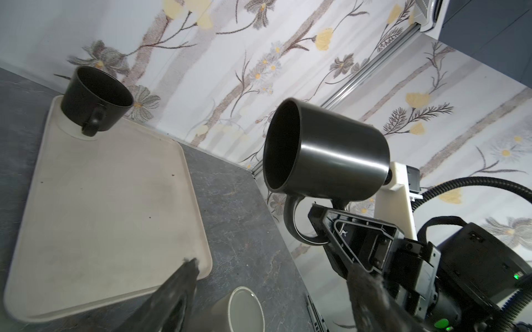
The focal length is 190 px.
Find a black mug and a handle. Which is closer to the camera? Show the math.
Black mug: at (325, 158), depth ~ 14.8 cm
Handle: at (89, 128), depth ~ 30.3 cm
Compare the depths: 14.8 < 30.3
Answer: black mug
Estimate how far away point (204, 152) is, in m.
0.75
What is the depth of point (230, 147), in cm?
81.1
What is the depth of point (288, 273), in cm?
63.4
